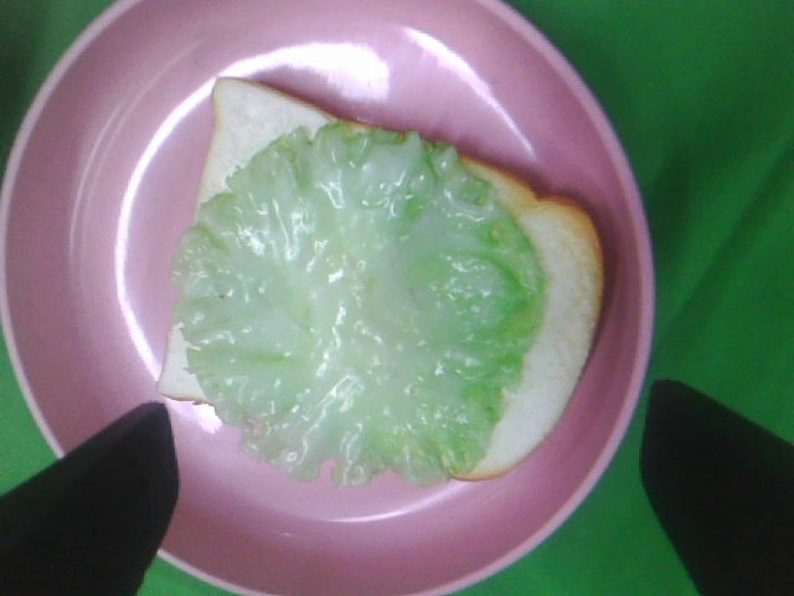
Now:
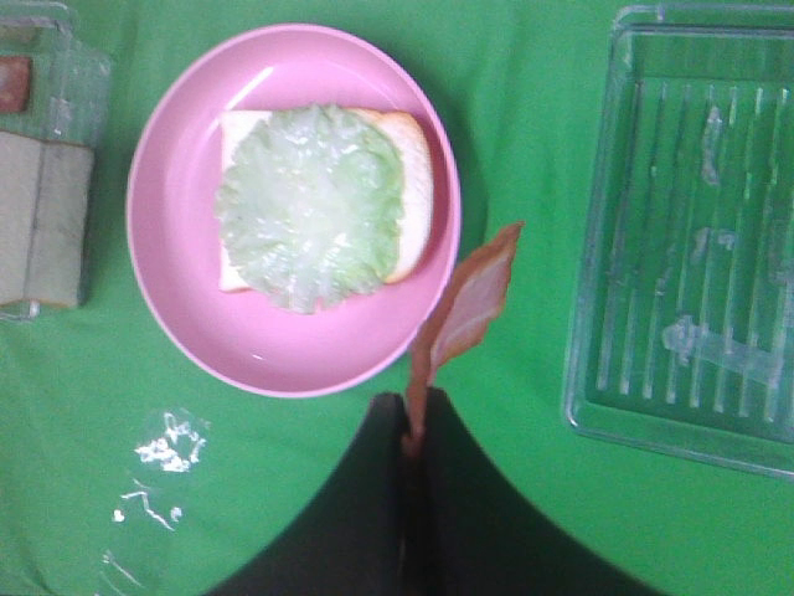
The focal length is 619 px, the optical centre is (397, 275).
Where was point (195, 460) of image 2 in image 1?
hidden
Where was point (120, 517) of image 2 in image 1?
out of view
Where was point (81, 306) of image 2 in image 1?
out of view
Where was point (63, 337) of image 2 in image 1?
out of view
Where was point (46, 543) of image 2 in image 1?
out of view
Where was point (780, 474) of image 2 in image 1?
out of view
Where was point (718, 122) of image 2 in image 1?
out of view
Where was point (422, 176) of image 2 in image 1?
[574, 335]
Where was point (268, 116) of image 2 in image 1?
[319, 123]
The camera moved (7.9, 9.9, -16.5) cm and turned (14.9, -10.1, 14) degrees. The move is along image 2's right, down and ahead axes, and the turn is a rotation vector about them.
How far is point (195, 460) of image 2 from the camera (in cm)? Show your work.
Same point in image 1: hidden, so can't triangulate
Depth by eye ≈ 39.9 cm
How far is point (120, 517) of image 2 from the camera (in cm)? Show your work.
Same point in image 1: out of view, so can't triangulate
Depth by eye ≈ 41.6 cm
